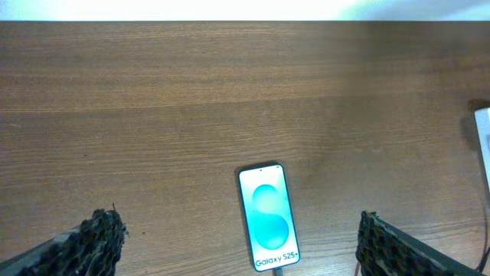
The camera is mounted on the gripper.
(1) How far must you still advance to be level with the phone seen at (x=274, y=246) in cm?
Solution: around 20.6 centimetres
(2) Figure out whether the phone seen at (x=274, y=246) lies left or right of the hand.
Solution: right
(3) you need to point at the phone seen at (x=274, y=246) - up or down in your camera picture?
Solution: down
